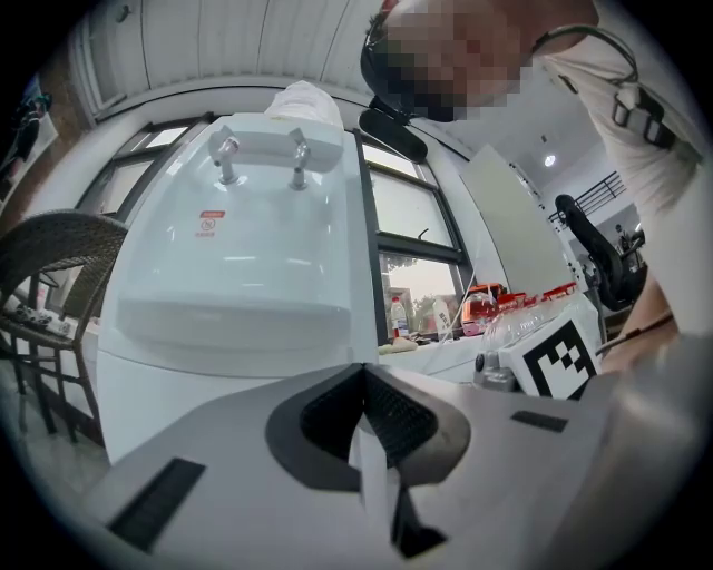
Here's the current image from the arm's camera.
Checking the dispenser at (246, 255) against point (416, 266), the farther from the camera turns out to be point (416, 266).
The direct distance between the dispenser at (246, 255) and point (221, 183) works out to 13.9 cm.
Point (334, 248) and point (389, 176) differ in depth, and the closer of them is point (334, 248).
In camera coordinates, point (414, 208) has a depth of 133.2 cm.
